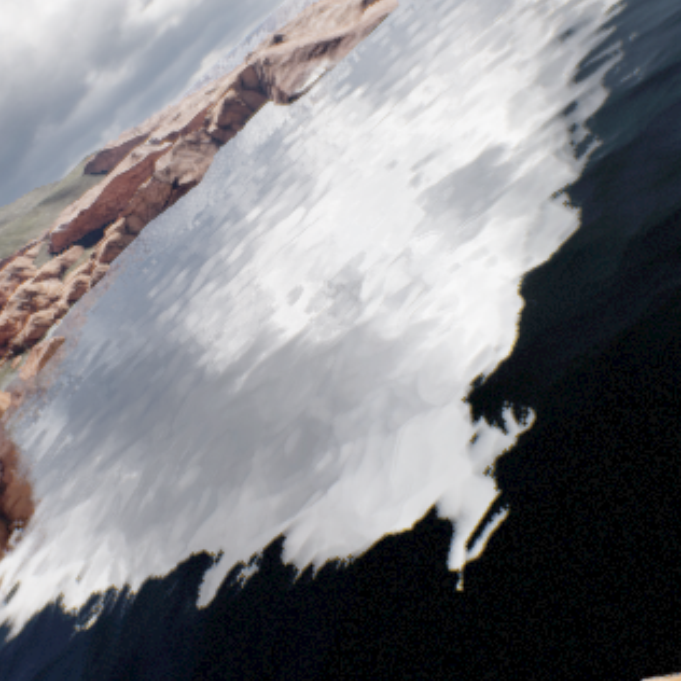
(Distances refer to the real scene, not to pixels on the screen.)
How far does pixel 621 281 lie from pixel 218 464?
2872 cm

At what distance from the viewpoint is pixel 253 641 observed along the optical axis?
116 feet

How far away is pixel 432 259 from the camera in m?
51.3

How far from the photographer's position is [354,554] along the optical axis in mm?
35133

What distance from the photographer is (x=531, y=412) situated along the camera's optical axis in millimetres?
34524

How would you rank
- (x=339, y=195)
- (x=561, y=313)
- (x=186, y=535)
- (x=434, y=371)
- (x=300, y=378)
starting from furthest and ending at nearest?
(x=339, y=195) → (x=300, y=378) → (x=186, y=535) → (x=434, y=371) → (x=561, y=313)

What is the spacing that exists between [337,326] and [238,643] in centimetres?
2423

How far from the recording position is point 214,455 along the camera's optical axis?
168 feet

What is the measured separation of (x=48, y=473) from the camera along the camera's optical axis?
72.4 meters

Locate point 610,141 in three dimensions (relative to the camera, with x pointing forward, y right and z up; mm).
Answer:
(47176, 17285, 13266)

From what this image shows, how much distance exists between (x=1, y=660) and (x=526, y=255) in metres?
46.2

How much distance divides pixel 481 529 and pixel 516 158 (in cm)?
3238

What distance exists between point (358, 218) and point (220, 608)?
129 ft

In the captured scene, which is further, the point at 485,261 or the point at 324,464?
the point at 485,261

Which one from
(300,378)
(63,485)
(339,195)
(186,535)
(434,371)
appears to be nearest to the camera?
(434,371)

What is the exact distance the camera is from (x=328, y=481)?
40.5m

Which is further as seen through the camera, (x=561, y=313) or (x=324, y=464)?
(x=324, y=464)

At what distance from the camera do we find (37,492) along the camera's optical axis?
231 feet

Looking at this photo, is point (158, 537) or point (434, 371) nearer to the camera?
point (434, 371)

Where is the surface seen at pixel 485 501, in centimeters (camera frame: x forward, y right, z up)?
(3252, 601, -678)

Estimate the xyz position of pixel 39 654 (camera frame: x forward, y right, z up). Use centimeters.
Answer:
(4716, -2072, -2123)

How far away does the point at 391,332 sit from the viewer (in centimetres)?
4768

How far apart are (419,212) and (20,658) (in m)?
45.2
